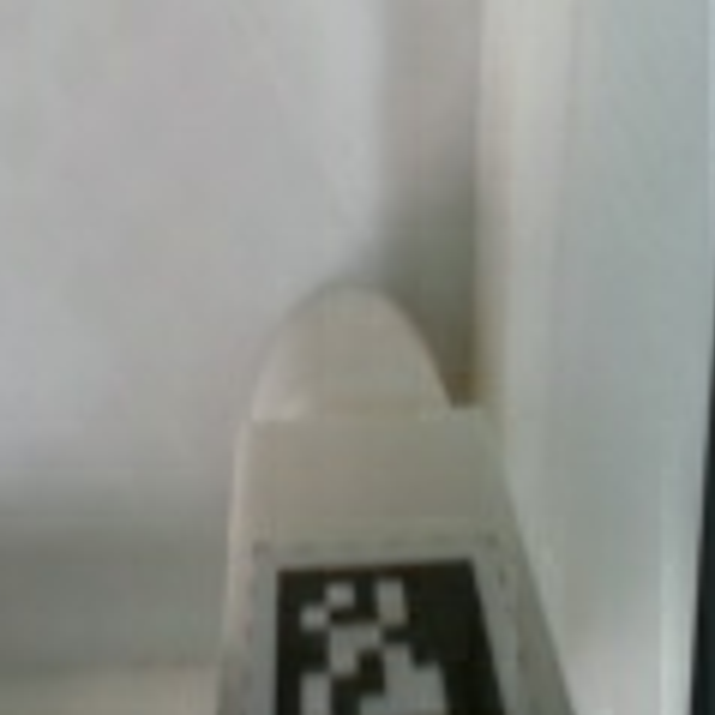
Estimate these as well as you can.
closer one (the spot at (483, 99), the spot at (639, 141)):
The spot at (639, 141)
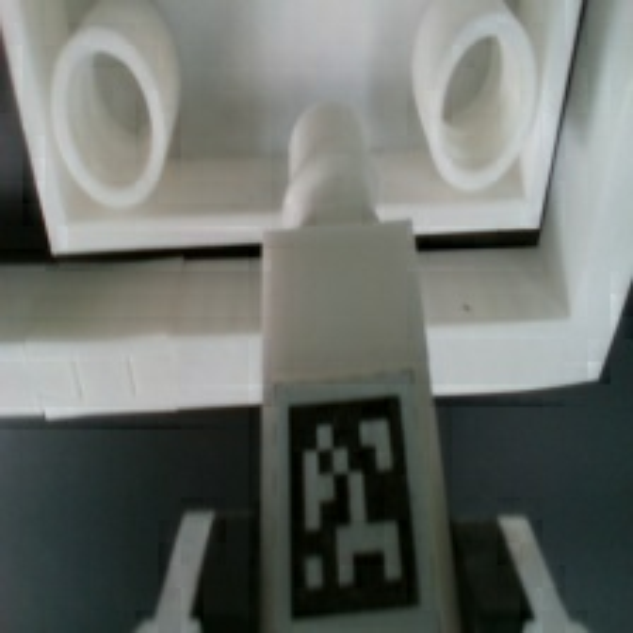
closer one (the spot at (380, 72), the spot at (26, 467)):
The spot at (380, 72)
